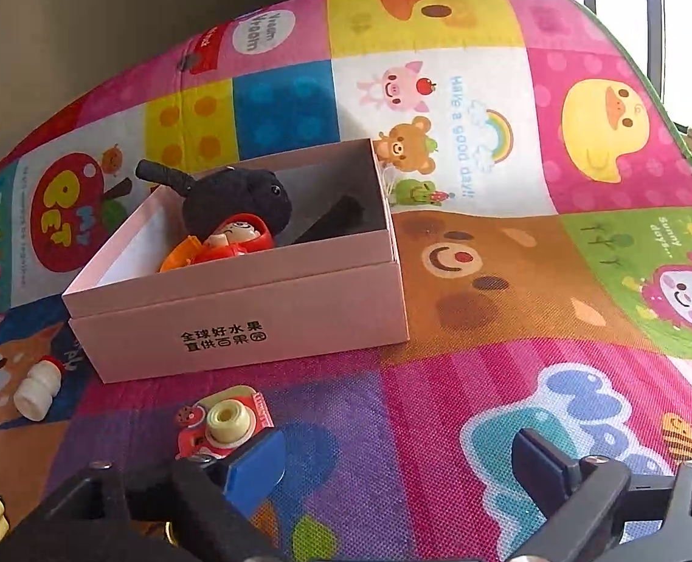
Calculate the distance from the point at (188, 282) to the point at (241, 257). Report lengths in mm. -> My estimate is 33 millimeters.
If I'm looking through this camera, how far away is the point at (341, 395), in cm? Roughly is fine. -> It's about 22 centimeters away.
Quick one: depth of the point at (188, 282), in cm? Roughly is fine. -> Roughly 23 centimeters from the viewpoint.
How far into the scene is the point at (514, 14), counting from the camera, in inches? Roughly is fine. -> It's about 16 inches away.
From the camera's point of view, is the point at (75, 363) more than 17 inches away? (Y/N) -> N.
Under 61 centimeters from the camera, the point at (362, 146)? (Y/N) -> Y.
